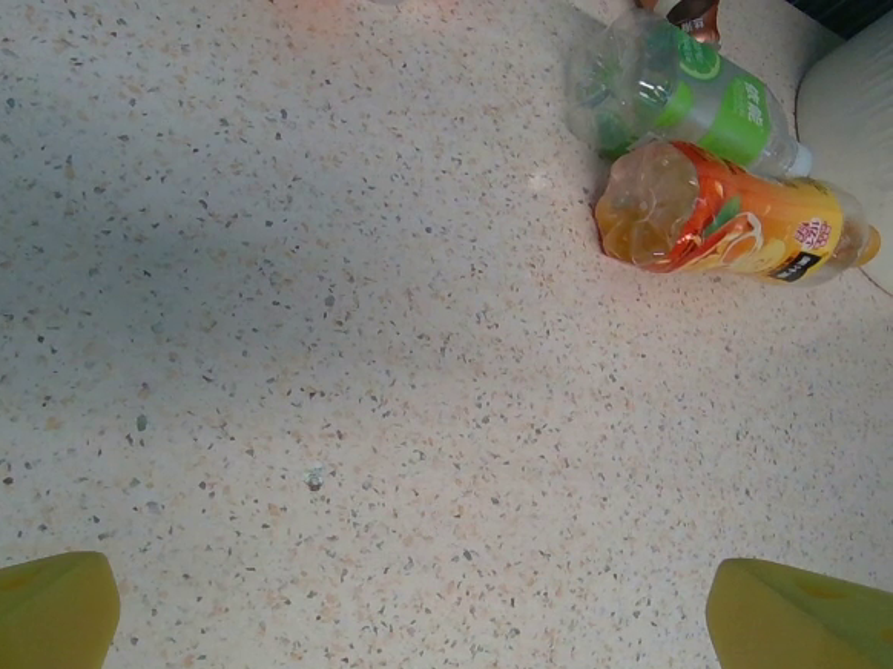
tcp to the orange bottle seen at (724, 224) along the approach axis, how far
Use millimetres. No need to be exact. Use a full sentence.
The axial distance from the jaws to the orange bottle seen at (724, 224) is 216 mm.
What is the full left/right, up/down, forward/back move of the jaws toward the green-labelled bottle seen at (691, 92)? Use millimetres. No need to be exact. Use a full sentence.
The end effector reaches the green-labelled bottle seen at (691, 92) with its fingertips after moving 140 mm to the right, 61 mm up and 265 mm forward.
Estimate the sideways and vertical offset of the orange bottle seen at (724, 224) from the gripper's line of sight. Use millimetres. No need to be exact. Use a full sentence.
Getting the TCP in line with the orange bottle seen at (724, 224) takes 148 mm to the right and 5 mm up.
